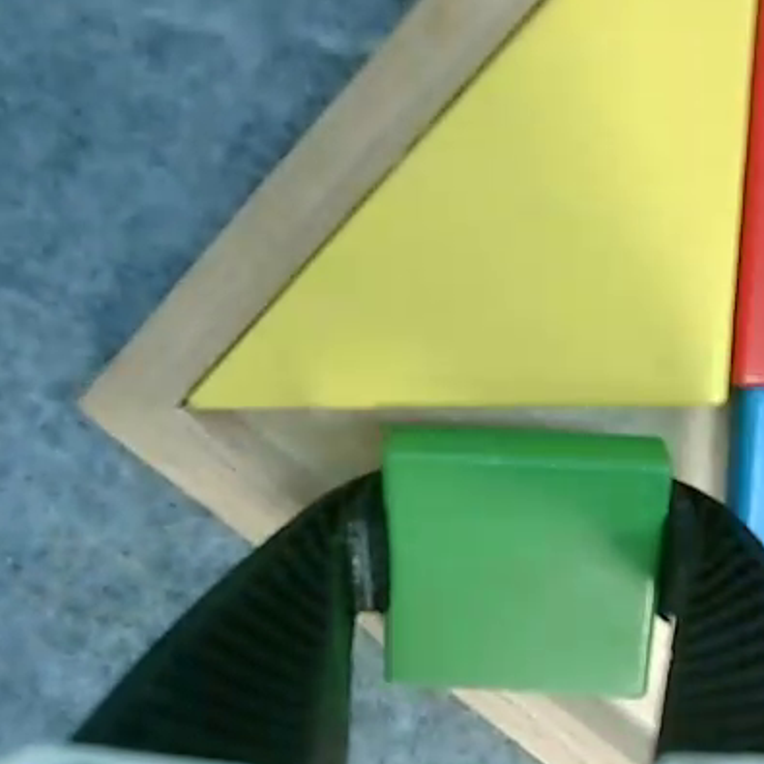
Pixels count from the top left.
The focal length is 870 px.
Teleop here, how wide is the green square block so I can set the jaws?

I'd estimate 3.4 cm.

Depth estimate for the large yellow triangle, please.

I'd estimate 10.3 cm.

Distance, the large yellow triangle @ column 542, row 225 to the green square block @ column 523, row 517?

approx 3.7 cm

